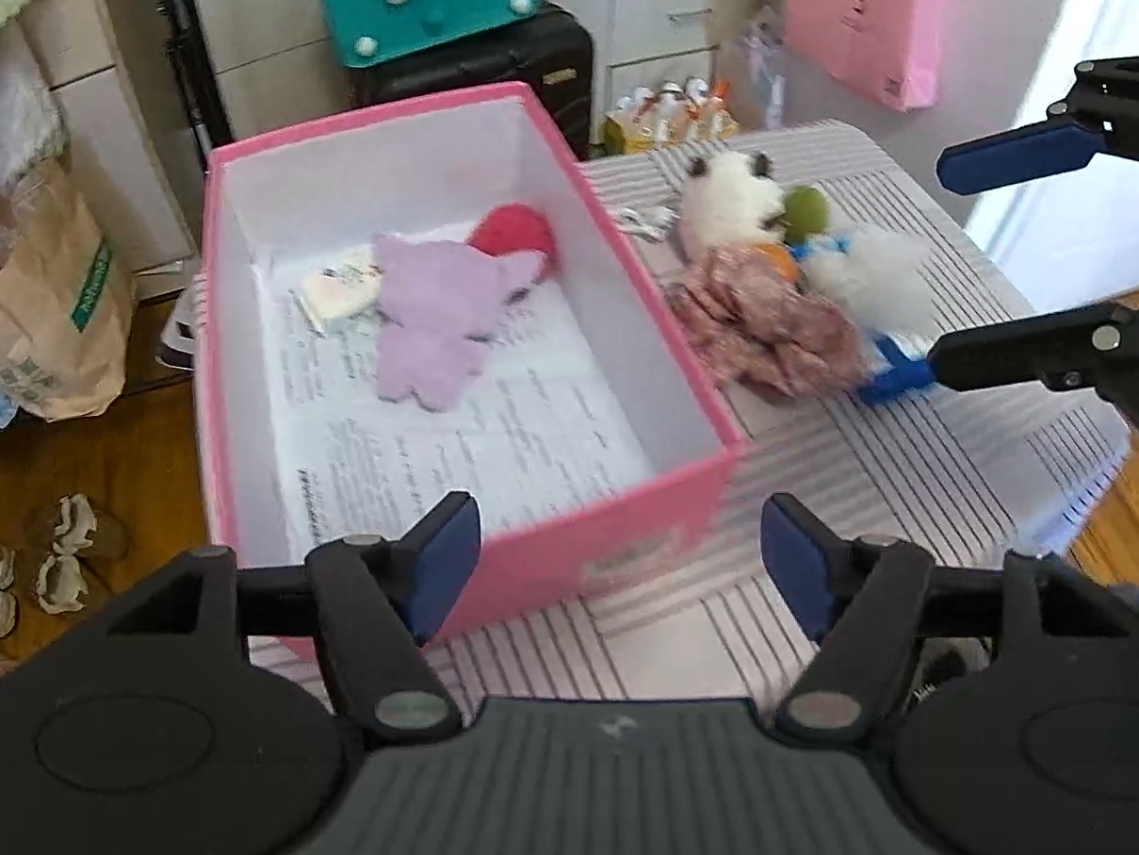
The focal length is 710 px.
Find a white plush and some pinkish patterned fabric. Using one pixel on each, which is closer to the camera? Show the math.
White plush: at (732, 202), depth ≈ 44.2 cm
Pinkish patterned fabric: at (748, 325), depth ≈ 39.9 cm
Compare the depths: 39.9 < 44.2
Closer: pinkish patterned fabric
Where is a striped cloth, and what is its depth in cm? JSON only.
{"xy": [984, 474], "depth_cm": 39.1}
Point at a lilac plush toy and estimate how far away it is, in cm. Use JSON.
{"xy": [445, 295], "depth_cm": 39.2}
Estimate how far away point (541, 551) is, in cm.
25.4
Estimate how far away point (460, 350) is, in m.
0.387
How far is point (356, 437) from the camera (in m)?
0.370
